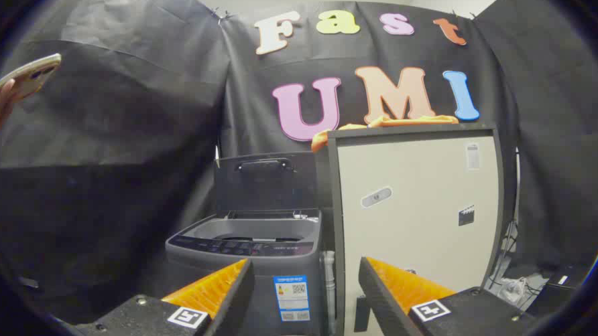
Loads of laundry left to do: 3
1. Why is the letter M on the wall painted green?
The M on the wall is actually orange, not green.
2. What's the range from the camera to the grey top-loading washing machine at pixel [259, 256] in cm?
About 38.2 cm.
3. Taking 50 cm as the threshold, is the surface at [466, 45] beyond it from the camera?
Yes
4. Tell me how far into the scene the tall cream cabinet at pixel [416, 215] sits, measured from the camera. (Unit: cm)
33.6 cm from the camera.
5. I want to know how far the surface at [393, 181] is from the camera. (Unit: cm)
The depth is 34.3 cm.
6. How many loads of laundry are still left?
There are 3 loads of laundry left to do.
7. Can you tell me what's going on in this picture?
A gripper with orange fingers faces a dark top-loading washing machine and a cream-fronted cabinet, with colourful letters on black fabric behind them.
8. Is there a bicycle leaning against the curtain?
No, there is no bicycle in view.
